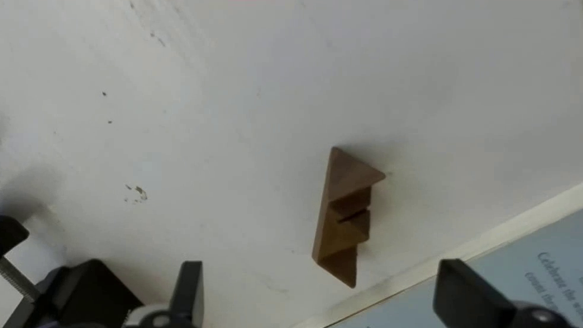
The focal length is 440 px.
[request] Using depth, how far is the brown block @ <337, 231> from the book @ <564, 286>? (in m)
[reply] 0.124 m
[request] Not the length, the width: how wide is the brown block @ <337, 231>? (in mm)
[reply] 23 mm
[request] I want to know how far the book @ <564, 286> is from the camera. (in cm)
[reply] 21.4 cm
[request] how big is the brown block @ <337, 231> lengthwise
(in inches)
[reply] 2.0 in
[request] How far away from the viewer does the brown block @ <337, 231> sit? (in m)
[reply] 0.187 m
